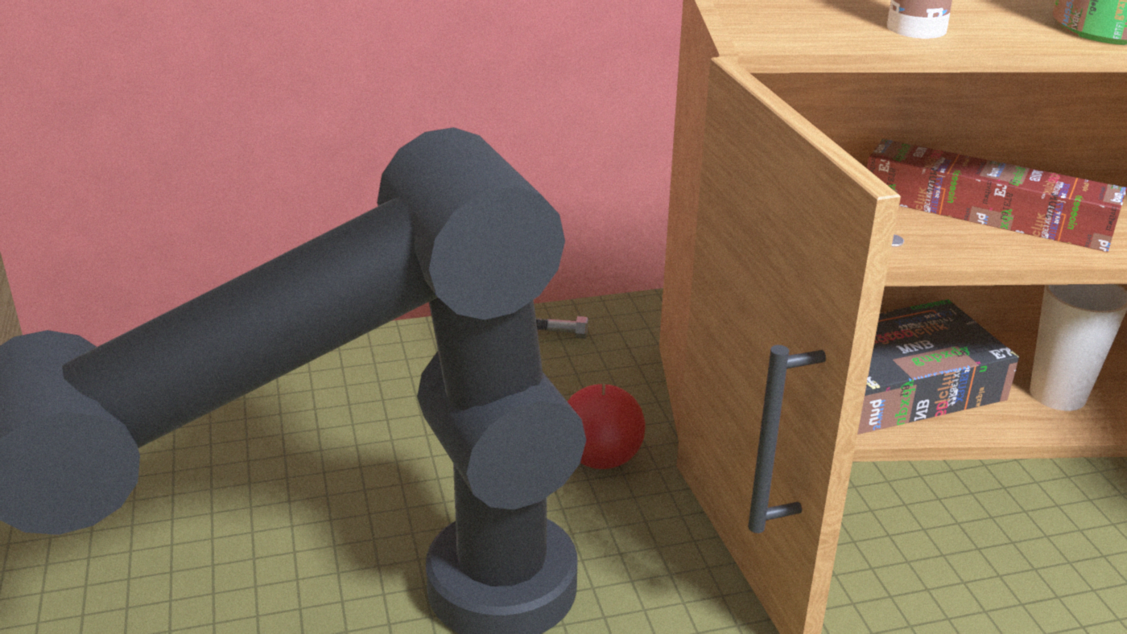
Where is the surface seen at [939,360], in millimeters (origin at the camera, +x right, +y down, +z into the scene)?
(328, 38, 1050)

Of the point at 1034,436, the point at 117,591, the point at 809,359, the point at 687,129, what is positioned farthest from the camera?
the point at 1034,436

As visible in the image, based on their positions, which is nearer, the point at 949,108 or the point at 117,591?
the point at 117,591

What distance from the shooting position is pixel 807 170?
71.4 cm

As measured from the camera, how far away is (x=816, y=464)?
0.760 m

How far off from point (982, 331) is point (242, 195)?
0.879 meters

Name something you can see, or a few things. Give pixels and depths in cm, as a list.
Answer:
- cup (1074, 341): 102.7 cm

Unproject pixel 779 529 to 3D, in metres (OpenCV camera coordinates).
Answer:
(0.149, 0.146, 0.829)

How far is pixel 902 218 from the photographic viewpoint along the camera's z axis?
100.4 cm

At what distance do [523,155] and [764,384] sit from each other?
791 millimetres

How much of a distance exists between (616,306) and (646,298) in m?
0.035

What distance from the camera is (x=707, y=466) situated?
945 mm

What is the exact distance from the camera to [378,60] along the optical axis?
4.694 feet

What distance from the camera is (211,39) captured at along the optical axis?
53.88 inches

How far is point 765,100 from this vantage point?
2.489 feet

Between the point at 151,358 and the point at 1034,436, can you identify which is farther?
the point at 1034,436

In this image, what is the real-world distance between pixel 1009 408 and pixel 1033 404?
0.079 ft

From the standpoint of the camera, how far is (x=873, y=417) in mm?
1032
